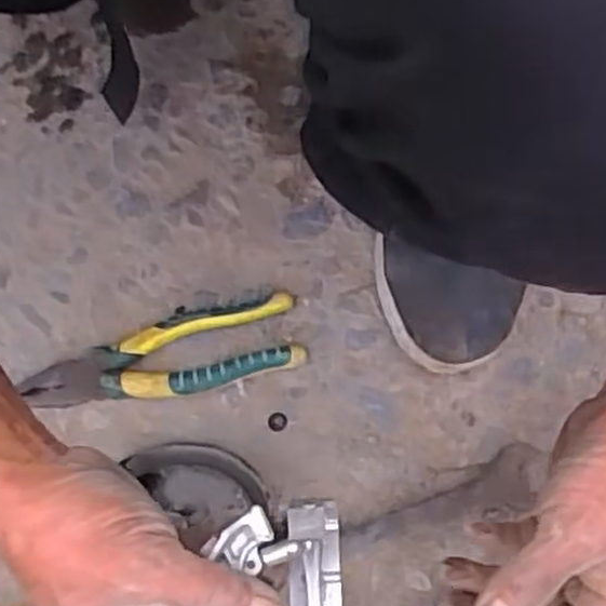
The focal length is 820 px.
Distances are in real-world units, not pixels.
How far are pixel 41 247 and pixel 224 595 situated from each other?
35.6 cm

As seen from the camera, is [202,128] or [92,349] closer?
[92,349]

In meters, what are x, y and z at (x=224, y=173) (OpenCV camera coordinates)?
(-0.057, -0.093, 0.610)

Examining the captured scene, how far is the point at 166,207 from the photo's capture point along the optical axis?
60.2 cm

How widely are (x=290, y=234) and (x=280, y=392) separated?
0.378 feet

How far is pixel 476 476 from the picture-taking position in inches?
20.74

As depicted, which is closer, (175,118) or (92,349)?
(92,349)

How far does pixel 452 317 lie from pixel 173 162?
0.239 m

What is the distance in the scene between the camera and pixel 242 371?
54.2cm

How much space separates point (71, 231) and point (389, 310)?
23.2cm

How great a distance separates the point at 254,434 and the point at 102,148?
241mm

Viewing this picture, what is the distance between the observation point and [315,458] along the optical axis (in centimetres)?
53.9

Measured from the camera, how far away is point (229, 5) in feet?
2.170

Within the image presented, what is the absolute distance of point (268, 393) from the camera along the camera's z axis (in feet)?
1.819

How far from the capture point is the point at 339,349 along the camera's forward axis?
0.563 m

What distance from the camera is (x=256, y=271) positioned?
1.922ft

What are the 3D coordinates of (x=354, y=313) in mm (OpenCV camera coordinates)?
(37, 8, 571)

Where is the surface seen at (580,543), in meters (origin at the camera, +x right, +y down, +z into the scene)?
(0.120, 0.104, 0.341)

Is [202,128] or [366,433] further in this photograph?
[202,128]

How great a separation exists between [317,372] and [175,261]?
130mm

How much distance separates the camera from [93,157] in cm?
61.5
